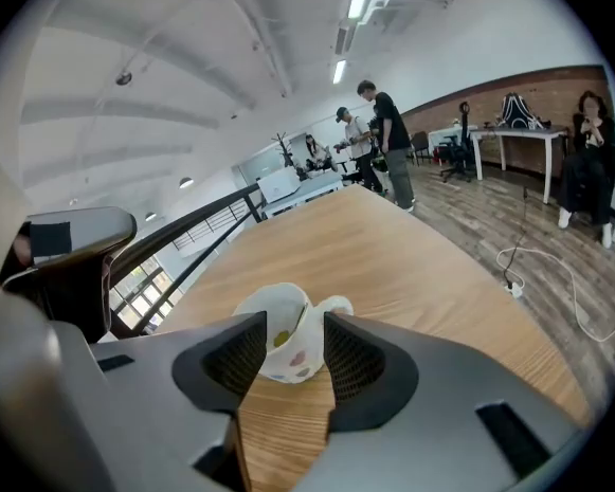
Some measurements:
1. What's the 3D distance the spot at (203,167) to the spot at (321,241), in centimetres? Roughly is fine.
686 centimeters.
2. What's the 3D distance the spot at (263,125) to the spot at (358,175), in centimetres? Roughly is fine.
408 centimeters.
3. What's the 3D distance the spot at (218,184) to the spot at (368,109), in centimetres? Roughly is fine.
604 centimeters.
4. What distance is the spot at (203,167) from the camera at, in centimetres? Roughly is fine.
510 centimeters.
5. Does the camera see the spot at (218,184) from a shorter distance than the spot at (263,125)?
No.
